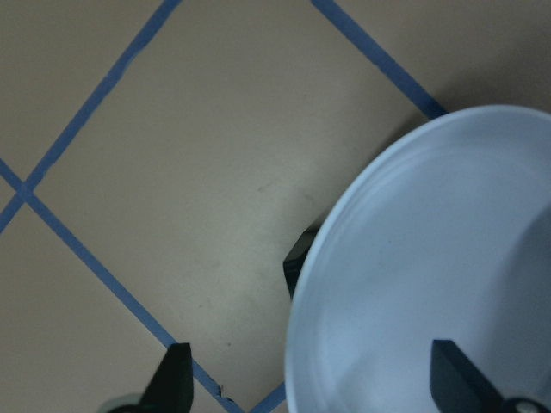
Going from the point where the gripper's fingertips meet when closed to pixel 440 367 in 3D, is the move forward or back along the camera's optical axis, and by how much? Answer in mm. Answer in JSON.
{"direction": "back", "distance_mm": 23}

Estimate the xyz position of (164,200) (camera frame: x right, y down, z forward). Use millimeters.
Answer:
(-78, -5, 272)

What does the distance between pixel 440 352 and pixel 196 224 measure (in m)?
0.178

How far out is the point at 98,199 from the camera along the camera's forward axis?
0.923ft

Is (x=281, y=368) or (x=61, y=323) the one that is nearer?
(x=281, y=368)

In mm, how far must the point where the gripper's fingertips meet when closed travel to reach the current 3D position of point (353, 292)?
62

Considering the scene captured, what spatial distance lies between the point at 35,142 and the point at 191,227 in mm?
130

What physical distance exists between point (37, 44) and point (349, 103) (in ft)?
0.712

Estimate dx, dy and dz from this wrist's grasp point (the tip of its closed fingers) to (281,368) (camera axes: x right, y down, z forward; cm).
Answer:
(-1.0, 5.2, 11.3)

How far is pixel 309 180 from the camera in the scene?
0.253 meters

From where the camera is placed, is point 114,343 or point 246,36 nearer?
point 246,36

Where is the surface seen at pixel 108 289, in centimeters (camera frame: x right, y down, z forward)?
(-12.3, 5.9, 29.0)

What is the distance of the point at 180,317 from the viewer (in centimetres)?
28.2

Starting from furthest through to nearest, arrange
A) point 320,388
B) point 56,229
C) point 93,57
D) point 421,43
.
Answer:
point 56,229
point 93,57
point 421,43
point 320,388

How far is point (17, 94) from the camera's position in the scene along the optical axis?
28.2cm

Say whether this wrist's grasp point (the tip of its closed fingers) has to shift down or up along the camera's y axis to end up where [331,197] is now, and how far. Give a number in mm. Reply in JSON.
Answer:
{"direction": "up", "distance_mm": 64}

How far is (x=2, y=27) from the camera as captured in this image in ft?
0.909

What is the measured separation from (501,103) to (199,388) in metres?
0.270

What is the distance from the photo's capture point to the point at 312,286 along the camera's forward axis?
195mm

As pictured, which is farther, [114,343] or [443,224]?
[114,343]

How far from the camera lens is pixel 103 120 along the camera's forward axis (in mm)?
273

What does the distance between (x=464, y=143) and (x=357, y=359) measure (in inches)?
4.92

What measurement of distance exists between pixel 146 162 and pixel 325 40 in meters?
0.140

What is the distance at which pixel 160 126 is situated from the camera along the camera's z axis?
0.266 meters

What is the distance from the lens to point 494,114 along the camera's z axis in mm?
172

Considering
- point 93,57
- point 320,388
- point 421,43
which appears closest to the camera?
point 320,388

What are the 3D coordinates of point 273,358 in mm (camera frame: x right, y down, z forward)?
(-3, 103, 273)
